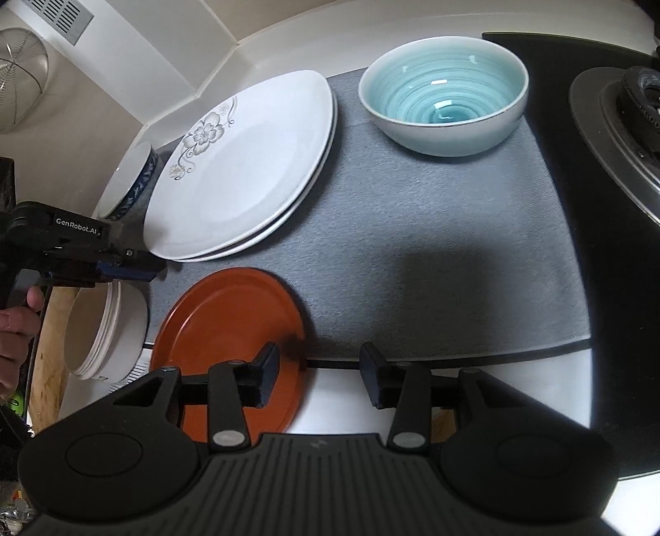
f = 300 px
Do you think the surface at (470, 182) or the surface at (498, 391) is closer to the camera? the surface at (498, 391)
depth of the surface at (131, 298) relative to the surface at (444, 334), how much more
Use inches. ~4.3 inches
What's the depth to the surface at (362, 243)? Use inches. ~7.8 inches
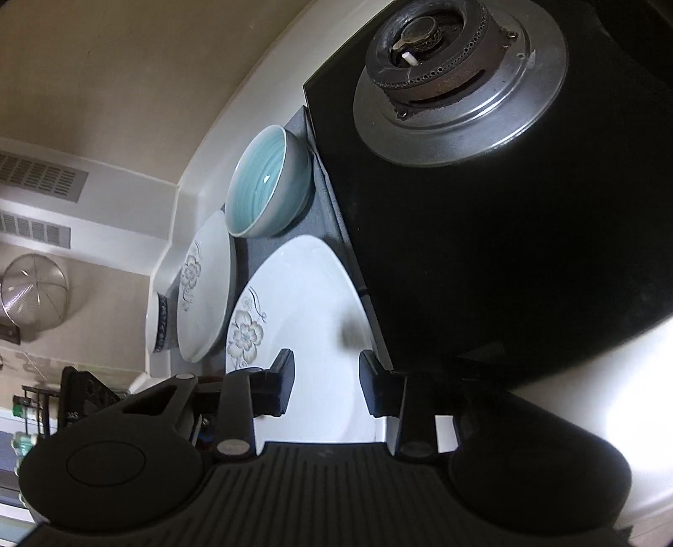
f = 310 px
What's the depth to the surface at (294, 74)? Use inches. ~15.8 inches
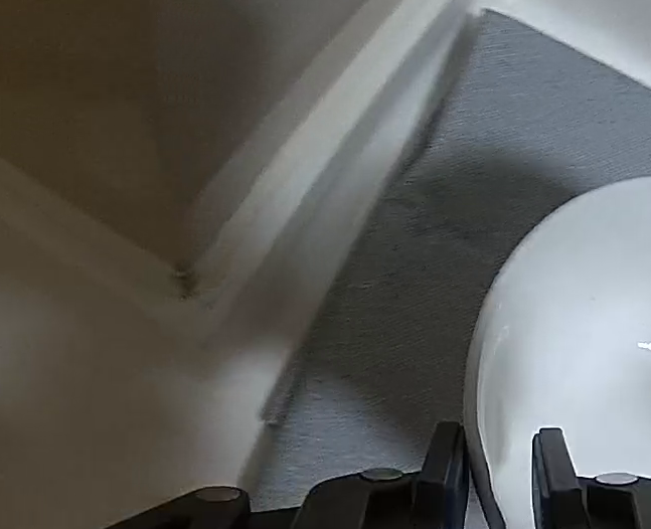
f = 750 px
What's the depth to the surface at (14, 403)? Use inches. ~9.5 inches
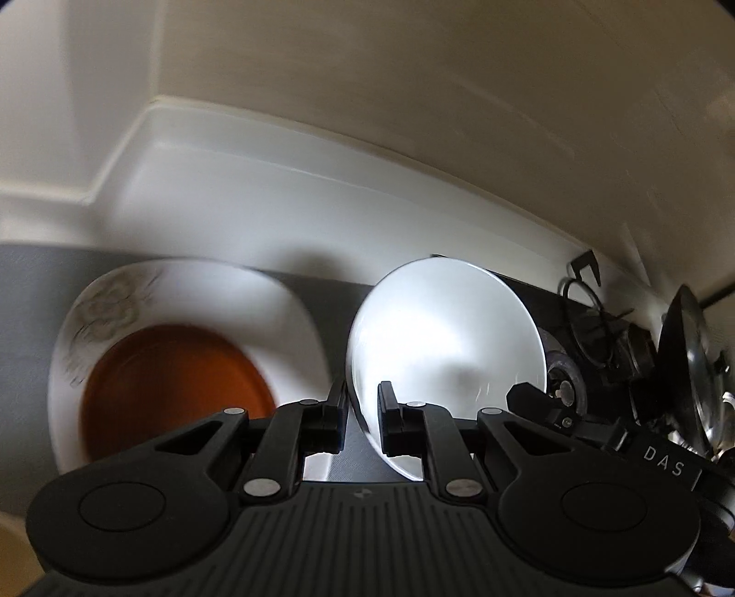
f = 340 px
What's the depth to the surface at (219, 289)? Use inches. ~9.9 inches
